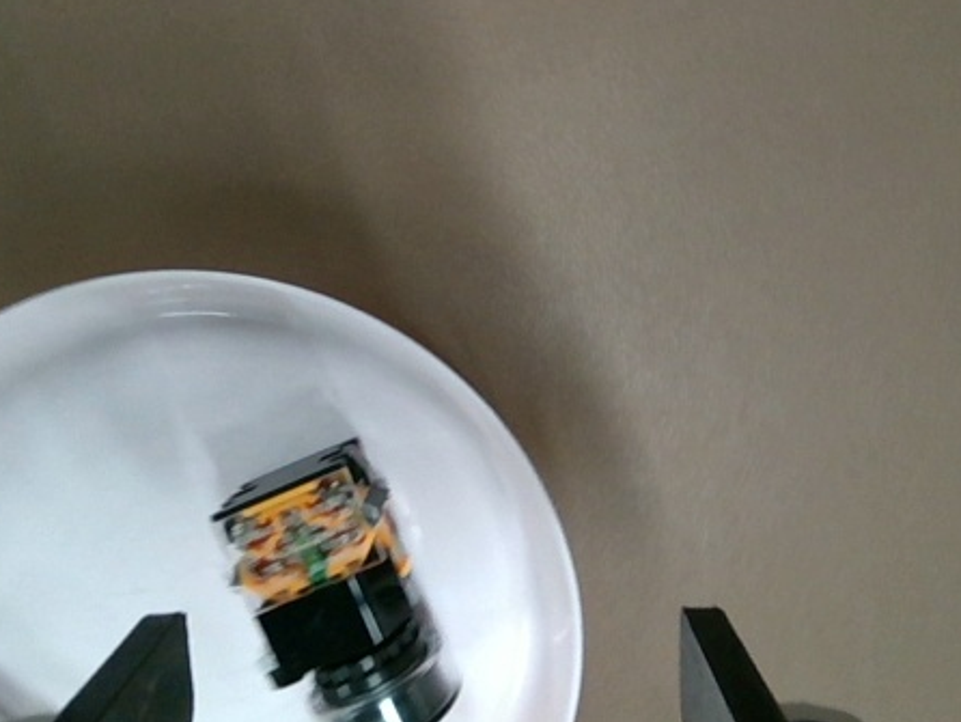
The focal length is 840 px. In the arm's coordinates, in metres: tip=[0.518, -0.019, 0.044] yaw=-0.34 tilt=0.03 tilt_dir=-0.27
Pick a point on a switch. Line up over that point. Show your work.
Switch: pixel (332, 593)
Going straight down, the gripper lands at: (439, 534)
Gap right in the image ≈ -0.024 m
Gap up in the image ≈ -0.003 m
Image right, in the arm's axes = (cos(yaw), sin(yaw)) = (cos(-0.34), sin(-0.34)) = (0.943, -0.333)
Image up, in the arm's axes = (-sin(yaw), cos(yaw)) = (0.333, 0.943)
Move = gap right * image right + gap up * image up = -0.024 * (0.943, -0.333) + (-0.003) * (0.333, 0.943) = (-0.024, 0.005) m
New position = tip + move = (0.518, -0.019) + (-0.024, 0.005) = (0.494, -0.014) m
Length of the move = sqrt((-0.024)^2 + 0.005^2) = 0.025 m
Lined up before moving (within 0.02 m)? 0.025 >= 0.02, so no
